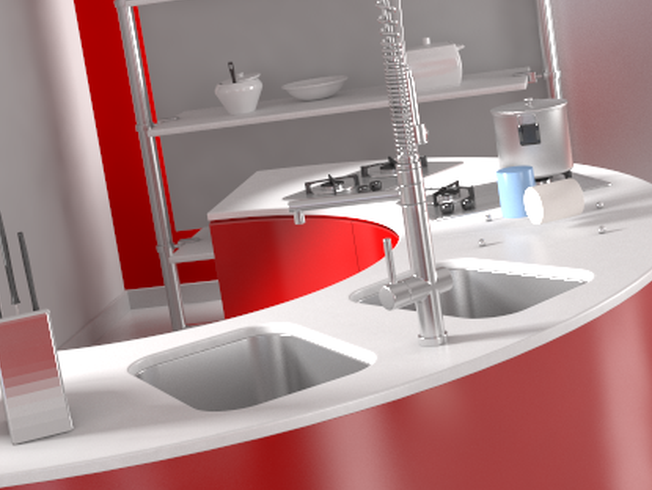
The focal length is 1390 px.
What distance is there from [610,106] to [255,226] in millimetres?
2378

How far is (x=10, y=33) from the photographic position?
5.54 meters

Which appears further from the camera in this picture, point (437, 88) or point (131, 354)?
point (437, 88)

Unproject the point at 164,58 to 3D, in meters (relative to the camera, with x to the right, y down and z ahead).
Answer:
(-0.69, -0.80, 5.94)

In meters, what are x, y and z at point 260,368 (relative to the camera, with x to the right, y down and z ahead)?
(-0.12, 0.22, 2.57)

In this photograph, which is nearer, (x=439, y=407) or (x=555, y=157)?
(x=439, y=407)

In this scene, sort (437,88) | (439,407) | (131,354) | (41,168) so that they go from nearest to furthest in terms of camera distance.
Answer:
(439,407) → (131,354) → (437,88) → (41,168)

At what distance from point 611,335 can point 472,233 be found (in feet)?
2.23

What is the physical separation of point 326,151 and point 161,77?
2.55 feet

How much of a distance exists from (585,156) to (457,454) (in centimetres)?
367

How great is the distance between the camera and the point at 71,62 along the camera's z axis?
6.16 meters

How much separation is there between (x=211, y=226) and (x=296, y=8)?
2269mm

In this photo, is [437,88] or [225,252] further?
[437,88]

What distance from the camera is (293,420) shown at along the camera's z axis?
204 centimetres

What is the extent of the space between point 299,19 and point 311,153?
57cm

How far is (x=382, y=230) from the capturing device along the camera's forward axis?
3347mm

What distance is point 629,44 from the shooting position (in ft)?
18.1

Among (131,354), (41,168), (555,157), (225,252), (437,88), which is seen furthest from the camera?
(41,168)

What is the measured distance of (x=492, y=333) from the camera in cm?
228

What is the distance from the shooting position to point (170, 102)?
235 inches

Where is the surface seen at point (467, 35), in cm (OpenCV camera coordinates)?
(58, -87, 569)

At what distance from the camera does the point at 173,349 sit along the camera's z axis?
249cm

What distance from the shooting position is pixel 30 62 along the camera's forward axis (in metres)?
5.72
